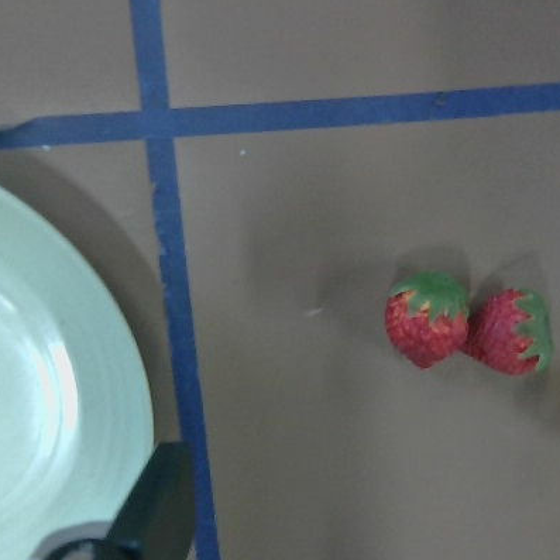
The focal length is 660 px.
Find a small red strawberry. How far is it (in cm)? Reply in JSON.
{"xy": [429, 303], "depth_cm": 23.1}
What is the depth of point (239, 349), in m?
0.25
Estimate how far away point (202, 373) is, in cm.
25.5
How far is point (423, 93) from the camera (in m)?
0.23
